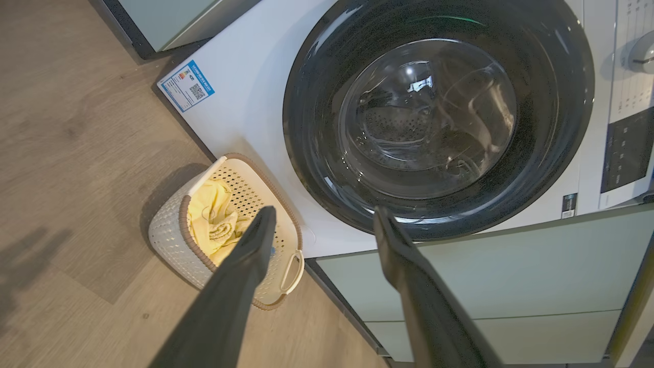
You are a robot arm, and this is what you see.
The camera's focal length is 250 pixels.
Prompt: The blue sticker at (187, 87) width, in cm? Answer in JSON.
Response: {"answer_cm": 7.0}

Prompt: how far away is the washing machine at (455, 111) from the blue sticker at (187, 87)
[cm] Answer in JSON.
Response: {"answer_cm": 52.0}

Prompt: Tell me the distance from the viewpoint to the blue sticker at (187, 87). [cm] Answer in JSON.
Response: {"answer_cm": 50.9}

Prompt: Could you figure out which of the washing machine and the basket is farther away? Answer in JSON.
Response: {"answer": "basket"}

